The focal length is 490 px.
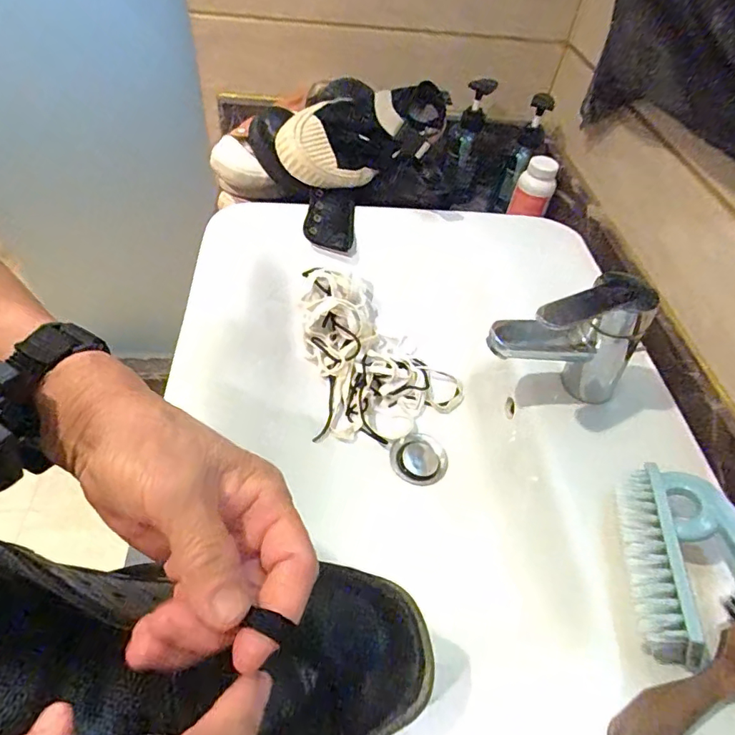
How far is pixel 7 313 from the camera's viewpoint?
233mm

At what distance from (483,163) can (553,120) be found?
10.4cm

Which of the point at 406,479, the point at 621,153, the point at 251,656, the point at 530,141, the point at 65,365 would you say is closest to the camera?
the point at 251,656

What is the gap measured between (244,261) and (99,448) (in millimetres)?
383

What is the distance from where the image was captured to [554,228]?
1.893 feet

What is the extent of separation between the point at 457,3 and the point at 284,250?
38.2 centimetres

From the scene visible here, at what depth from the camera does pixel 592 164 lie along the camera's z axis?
0.633 meters

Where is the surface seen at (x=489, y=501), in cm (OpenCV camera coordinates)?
(11.8, 13.0, 47.9)

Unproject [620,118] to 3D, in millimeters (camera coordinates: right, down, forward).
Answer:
(282, -278, 551)

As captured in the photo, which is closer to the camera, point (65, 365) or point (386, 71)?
point (65, 365)

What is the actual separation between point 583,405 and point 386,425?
202mm

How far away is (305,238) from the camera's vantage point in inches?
21.92

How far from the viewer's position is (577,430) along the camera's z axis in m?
0.412

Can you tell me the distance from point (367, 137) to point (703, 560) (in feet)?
1.653

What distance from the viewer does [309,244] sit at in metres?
0.557

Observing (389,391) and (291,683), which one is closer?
(291,683)

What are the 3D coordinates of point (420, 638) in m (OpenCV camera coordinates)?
(0.028, 0.143, 0.262)

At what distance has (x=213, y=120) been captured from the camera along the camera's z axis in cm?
75.6

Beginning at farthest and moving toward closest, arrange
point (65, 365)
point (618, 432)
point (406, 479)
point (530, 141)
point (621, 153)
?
1. point (530, 141)
2. point (621, 153)
3. point (406, 479)
4. point (618, 432)
5. point (65, 365)

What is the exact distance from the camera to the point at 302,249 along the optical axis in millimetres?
555

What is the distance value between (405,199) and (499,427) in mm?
286

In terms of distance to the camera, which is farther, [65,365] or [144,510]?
[65,365]

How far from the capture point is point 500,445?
1.719 ft
